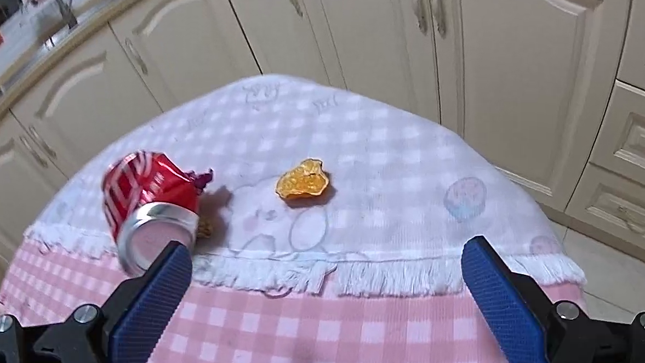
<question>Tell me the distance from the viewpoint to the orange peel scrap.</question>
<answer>0.232 m</answer>
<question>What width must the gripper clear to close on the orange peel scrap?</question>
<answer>0.038 m</answer>
